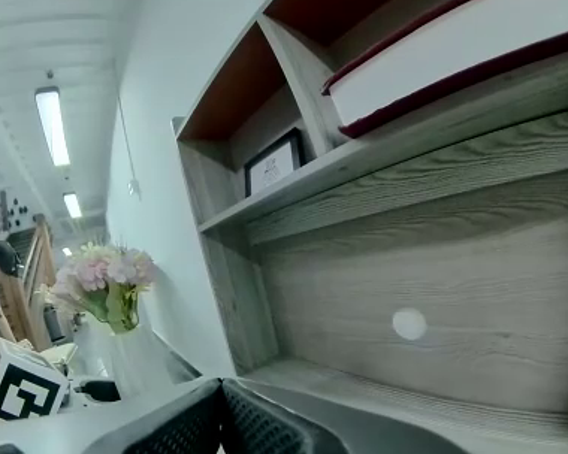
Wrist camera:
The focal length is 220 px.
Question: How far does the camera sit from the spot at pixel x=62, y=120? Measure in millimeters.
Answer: 1261 mm

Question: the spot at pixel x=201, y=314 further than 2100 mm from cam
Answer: no

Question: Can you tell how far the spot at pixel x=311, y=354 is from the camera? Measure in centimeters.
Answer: 43.7 cm

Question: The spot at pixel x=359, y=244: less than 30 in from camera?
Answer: yes

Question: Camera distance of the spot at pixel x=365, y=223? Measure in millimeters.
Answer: 343 mm

